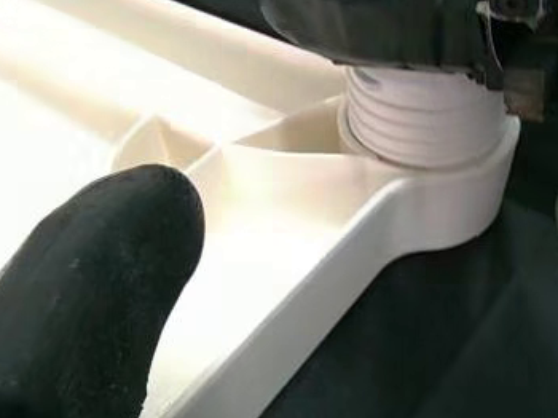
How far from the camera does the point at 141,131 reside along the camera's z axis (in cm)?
22.5

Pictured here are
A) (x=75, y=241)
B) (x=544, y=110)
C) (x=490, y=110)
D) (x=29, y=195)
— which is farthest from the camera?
(x=29, y=195)

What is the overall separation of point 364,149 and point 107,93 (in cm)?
11.0

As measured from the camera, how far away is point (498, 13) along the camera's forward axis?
0.116 m

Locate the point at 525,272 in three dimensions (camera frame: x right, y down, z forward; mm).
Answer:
(71, 18, 182)

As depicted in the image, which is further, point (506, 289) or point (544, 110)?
point (506, 289)

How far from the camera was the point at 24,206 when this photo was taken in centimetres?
21.9

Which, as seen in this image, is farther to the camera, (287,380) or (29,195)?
(29,195)

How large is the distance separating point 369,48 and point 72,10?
0.182m

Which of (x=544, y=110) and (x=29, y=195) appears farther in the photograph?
(x=29, y=195)

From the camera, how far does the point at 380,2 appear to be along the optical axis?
133mm

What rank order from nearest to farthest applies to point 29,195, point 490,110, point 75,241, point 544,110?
point 75,241 → point 544,110 → point 490,110 → point 29,195

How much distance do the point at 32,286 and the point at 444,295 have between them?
0.445 feet

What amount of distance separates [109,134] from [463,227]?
0.130 meters

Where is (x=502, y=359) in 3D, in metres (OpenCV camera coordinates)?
(0.058, 0.039, 0.166)

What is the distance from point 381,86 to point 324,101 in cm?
4.7

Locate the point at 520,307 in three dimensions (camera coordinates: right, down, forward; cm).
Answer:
(6.6, 2.7, 17.5)

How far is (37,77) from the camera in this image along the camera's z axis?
25.9 cm

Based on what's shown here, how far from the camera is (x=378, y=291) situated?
0.188 meters

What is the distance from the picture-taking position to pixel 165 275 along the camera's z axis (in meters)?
0.089

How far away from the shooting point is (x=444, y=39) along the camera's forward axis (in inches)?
5.10

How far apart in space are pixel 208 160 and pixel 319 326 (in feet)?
0.202

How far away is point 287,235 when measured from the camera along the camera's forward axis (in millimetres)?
197
